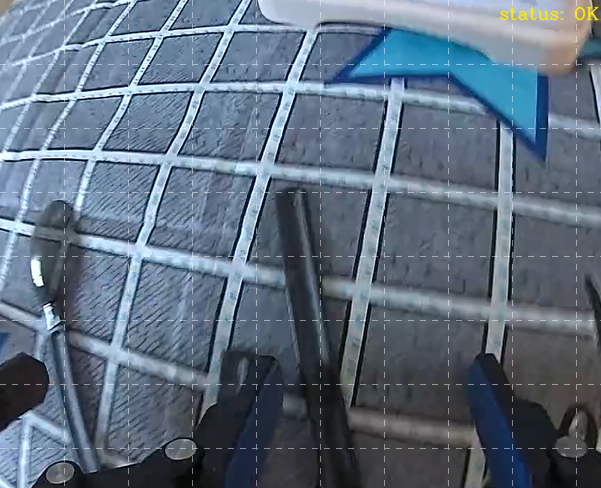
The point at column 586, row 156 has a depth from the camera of 131 millimetres.
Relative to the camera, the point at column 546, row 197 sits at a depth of 130 millimetres.
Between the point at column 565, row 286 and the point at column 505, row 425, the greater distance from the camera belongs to the point at column 565, row 286.
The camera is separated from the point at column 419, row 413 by 117 millimetres.
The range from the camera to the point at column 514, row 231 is 128 millimetres.
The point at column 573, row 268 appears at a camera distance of 119 millimetres.
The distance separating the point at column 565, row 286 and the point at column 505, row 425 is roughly 65 millimetres.
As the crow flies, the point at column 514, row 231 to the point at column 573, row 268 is 24 millimetres.
